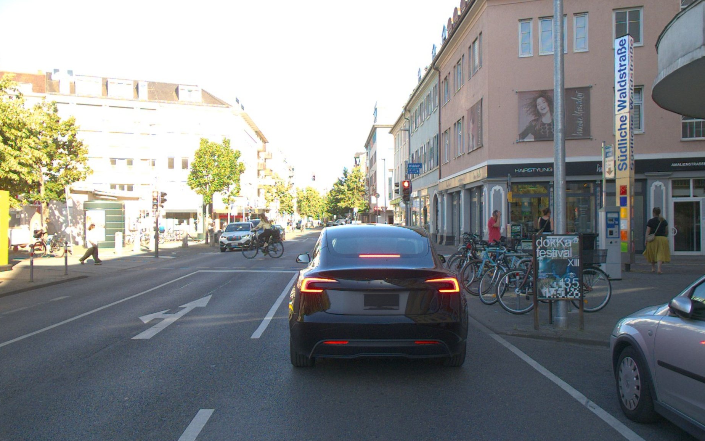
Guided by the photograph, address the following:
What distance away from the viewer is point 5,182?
69.2 feet

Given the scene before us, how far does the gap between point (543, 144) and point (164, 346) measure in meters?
22.3

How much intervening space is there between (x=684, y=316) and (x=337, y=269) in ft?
9.49

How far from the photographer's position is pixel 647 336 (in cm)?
464

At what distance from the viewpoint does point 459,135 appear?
3436cm

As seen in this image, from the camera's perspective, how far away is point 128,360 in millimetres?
6902

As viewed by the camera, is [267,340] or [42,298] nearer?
[267,340]

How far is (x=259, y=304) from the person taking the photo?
37.6ft

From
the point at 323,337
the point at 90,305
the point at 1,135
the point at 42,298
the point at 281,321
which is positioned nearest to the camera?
the point at 323,337

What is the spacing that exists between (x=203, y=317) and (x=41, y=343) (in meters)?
2.49

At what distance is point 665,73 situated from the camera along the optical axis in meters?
10.1

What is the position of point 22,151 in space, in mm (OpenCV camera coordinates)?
(-11950, -2385, 22365)

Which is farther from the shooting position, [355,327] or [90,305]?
[90,305]

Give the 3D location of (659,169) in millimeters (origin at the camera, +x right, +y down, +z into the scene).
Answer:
(12547, -1962, 25024)

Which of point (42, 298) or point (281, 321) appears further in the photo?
point (42, 298)

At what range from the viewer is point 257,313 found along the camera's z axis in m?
10.1

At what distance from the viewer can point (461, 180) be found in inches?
1296

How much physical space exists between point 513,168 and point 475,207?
5.72 metres

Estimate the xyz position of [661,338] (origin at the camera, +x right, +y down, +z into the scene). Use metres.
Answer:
(2.26, 0.82, 4.48)

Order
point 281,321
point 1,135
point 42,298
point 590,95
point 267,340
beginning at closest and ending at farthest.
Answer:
point 267,340
point 281,321
point 42,298
point 1,135
point 590,95

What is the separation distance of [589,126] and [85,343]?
912 inches

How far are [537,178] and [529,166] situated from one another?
24.6 inches

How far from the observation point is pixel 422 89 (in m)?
45.8
